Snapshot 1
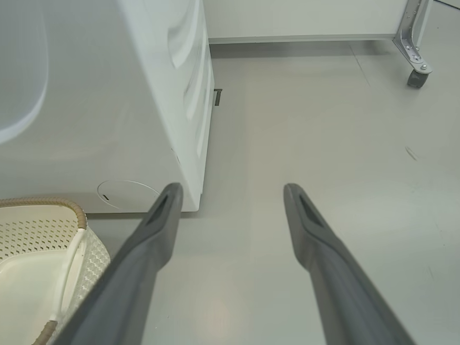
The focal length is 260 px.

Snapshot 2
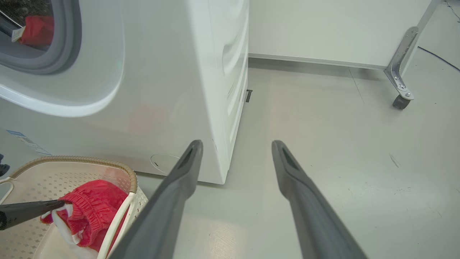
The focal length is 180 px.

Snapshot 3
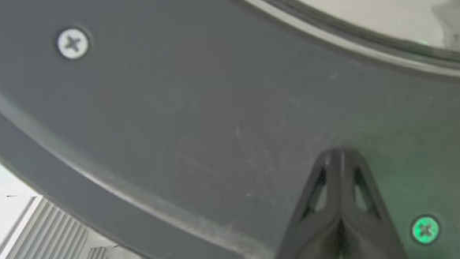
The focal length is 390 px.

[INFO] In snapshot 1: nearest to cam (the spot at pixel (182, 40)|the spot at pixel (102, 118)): spot at pixel (102, 118)
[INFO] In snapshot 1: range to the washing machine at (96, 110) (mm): 279
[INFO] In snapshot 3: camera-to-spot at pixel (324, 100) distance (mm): 120
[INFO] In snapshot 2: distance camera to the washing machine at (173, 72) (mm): 200
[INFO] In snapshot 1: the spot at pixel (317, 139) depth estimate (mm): 609
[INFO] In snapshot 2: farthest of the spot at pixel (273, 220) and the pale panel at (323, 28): pale panel at (323, 28)
